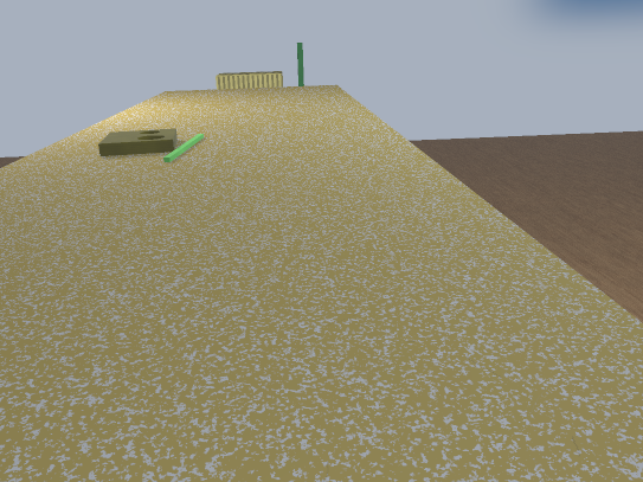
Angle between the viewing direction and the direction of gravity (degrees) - 70 deg
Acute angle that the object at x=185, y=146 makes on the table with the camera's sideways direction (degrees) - 88 deg
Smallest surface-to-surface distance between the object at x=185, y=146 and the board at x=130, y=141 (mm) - 7 mm
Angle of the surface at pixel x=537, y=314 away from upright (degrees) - 90 deg
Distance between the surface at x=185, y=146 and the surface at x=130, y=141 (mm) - 78 mm
